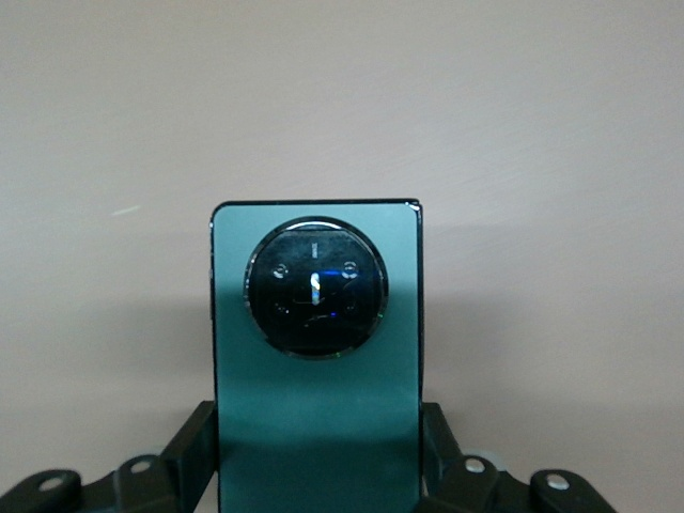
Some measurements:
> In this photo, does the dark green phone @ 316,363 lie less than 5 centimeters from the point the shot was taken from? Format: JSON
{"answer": false}
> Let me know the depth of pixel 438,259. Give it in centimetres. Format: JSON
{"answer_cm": 18.4}
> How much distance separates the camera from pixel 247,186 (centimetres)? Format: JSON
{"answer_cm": 18.6}
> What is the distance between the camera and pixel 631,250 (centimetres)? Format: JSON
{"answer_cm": 18.1}
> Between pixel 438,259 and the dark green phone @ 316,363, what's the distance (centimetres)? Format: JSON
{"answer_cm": 8.0}
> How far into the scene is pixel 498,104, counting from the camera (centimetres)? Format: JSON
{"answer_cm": 18.3}
